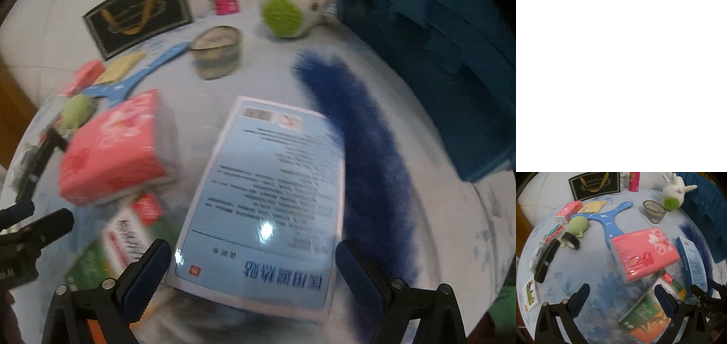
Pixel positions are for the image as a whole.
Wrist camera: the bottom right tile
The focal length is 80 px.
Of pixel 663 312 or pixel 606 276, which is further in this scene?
pixel 606 276

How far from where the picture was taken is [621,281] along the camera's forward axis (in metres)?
0.17

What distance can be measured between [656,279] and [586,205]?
396 mm

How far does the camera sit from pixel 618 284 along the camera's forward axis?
0.533 ft

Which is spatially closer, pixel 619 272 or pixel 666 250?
pixel 666 250

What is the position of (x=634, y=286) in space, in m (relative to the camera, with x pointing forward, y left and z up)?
(0.160, -0.028, -0.052)

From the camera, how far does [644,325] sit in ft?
0.36

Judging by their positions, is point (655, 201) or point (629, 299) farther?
point (655, 201)

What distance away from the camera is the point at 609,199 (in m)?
0.32

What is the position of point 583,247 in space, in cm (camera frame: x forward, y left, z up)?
(20.0, 10.0, 3.7)

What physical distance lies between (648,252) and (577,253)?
6.85 inches

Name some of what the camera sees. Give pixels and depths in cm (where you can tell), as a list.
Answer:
- pink tissue pack (644, 254): 12.2 cm
- green plush (578, 224): 18.7 cm
- clear cup (654, 211)
- green-orange box (645, 316): 11.8 cm
- black tape roll (570, 240): 15.7 cm
- green nose (671, 203): 22.1 cm

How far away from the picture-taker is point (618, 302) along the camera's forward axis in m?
0.15

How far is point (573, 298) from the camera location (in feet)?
0.23

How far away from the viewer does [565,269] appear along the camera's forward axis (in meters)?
0.17

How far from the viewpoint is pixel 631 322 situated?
4.50 inches

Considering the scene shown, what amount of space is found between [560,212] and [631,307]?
41.2cm

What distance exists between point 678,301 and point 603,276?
0.475 feet
